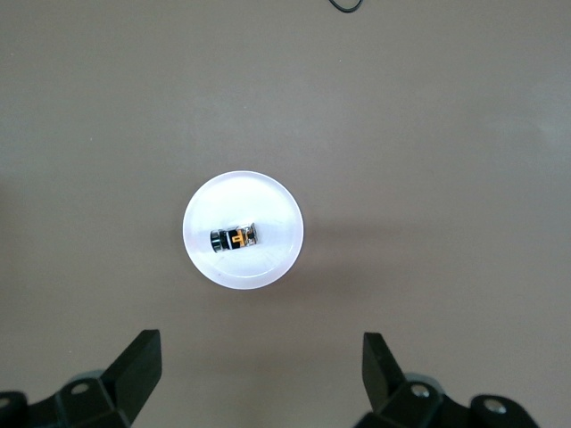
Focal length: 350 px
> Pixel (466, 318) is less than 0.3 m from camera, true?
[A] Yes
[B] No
B
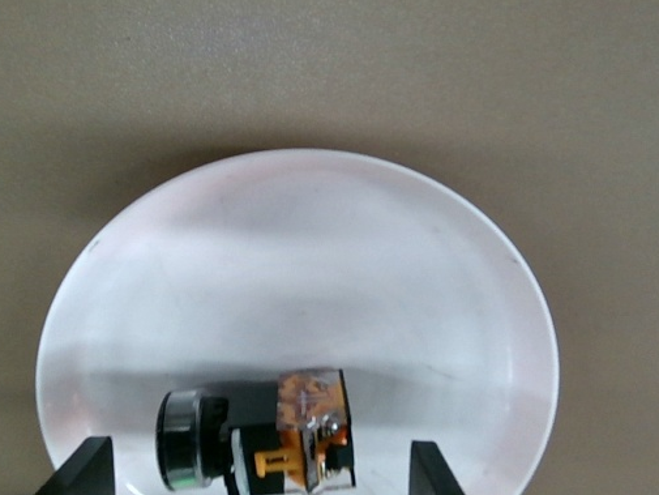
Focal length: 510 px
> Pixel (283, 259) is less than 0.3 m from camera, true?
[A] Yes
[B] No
A
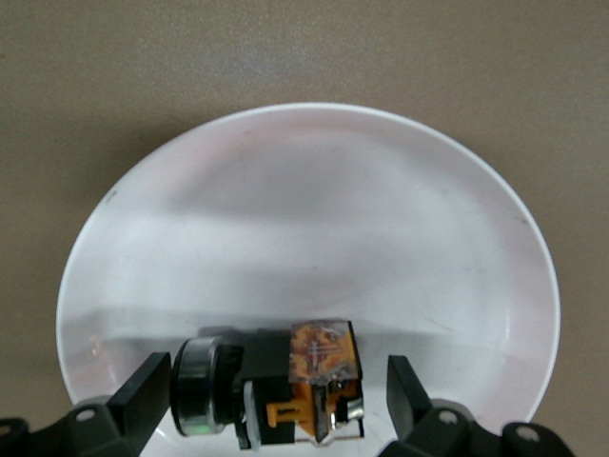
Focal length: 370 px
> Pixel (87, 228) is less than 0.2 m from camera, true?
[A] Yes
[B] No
A
